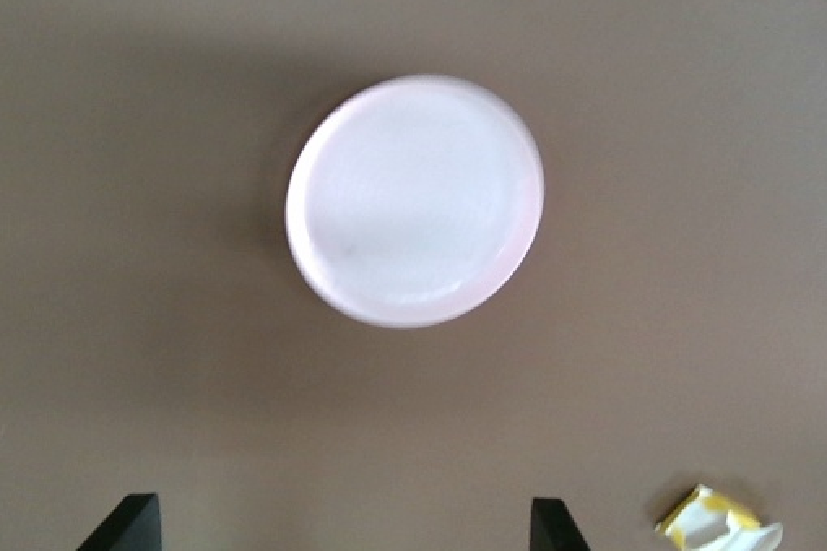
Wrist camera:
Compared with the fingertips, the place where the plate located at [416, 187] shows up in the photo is higher.
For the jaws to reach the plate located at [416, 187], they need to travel 3.0 cm to the right, 9.5 cm up and 30.7 cm forward.
